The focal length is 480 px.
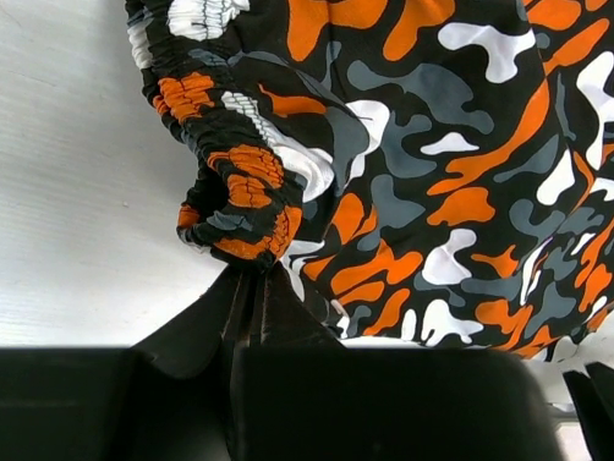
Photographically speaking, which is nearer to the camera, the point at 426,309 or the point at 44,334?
the point at 44,334

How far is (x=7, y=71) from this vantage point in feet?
0.50

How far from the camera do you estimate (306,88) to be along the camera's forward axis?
19.5cm

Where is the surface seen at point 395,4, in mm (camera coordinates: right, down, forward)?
(36, -92, 192)

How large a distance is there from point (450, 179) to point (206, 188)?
0.16m

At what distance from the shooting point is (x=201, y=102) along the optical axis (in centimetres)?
14.4

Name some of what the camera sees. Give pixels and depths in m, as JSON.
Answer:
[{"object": "shorts", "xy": [455, 100], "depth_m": 0.228}, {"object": "bunched elastic waistband", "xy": [241, 204], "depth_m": 0.125}]

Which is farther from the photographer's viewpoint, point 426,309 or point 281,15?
point 426,309

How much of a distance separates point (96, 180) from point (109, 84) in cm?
4.1

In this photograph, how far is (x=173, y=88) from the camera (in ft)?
0.47

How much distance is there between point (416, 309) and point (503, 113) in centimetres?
13.7

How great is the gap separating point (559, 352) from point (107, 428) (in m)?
0.48

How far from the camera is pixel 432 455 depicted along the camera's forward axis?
1.17 inches

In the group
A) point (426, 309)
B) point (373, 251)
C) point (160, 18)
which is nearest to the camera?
point (160, 18)

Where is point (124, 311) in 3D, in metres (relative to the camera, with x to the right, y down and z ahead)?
(-0.092, 0.041, 0.235)

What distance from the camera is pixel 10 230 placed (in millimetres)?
187

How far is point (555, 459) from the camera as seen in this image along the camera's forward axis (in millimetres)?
31

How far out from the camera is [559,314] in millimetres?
393
